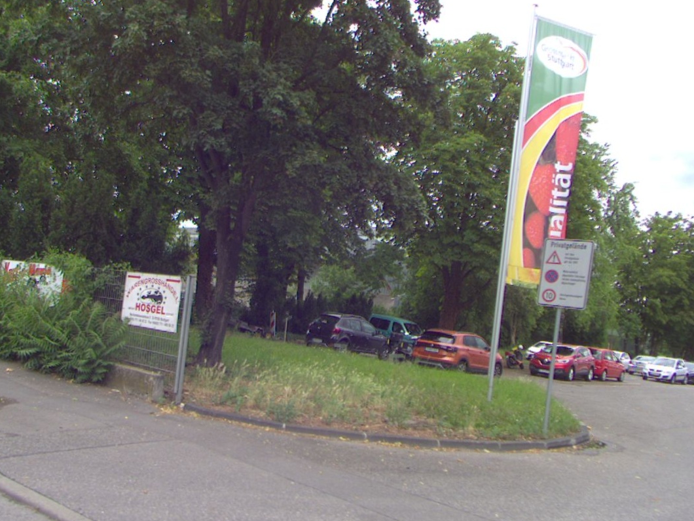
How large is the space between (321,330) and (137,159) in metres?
9.91

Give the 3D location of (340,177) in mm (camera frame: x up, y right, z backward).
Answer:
(1111, -109, -9198)

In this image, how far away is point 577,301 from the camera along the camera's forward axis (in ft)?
33.0

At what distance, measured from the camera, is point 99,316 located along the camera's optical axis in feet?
28.4

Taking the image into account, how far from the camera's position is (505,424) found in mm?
10326

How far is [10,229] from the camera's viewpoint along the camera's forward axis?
451 inches

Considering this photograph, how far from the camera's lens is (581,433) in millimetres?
10986

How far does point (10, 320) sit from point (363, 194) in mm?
5630

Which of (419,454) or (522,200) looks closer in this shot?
(419,454)

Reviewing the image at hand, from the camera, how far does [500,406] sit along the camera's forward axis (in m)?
12.1

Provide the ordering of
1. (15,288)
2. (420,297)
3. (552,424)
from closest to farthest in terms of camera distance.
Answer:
1. (15,288)
2. (552,424)
3. (420,297)

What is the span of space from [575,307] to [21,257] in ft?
31.0

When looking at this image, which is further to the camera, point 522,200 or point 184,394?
point 522,200

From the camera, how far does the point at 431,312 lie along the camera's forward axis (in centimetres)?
4155

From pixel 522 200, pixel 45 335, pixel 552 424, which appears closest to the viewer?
pixel 45 335

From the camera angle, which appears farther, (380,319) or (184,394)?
(380,319)

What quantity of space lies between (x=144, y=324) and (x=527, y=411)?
737 cm

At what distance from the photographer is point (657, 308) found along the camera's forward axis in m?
74.6

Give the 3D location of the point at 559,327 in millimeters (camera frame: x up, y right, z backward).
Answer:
(-5666, 18197, -57841)

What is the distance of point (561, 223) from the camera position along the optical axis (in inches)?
562

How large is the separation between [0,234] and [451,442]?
339 inches

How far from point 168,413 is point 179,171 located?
1539cm

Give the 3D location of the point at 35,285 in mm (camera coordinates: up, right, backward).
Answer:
(-379, -5159, -10227)
